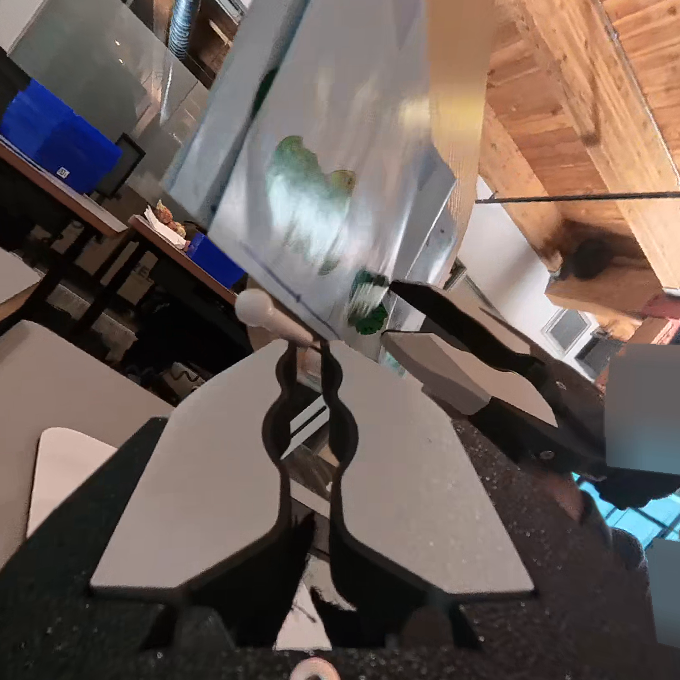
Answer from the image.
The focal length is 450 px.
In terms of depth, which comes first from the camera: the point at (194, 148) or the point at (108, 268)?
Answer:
point at (194, 148)
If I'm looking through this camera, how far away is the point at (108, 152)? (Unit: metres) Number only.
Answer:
1.71
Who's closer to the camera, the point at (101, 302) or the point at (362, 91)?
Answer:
point at (362, 91)
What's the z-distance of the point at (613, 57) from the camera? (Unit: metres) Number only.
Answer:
3.03
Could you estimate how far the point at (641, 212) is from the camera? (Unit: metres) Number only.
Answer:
3.49
